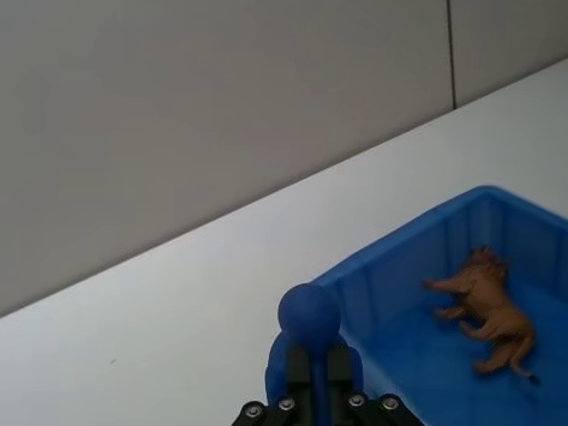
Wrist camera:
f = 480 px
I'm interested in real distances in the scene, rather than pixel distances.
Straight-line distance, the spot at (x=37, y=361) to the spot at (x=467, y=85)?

59.1 centimeters

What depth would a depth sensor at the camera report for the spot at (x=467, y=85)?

62.6 centimeters

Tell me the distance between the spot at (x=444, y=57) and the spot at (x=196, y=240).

38.3 centimeters

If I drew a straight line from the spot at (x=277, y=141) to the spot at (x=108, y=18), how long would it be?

21.6 centimeters

